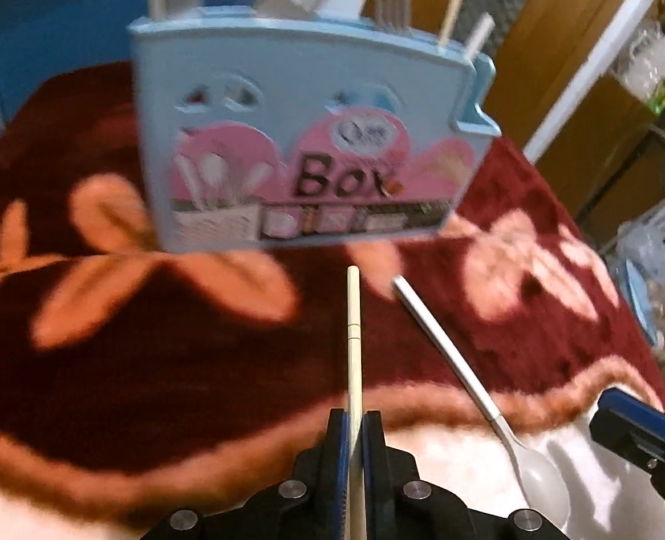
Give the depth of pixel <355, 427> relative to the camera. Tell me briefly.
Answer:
0.110 metres.
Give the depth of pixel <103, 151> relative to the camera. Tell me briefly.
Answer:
0.209 metres.
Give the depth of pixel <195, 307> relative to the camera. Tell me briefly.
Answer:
0.153 metres.
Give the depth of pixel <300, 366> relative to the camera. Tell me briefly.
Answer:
0.148 metres.
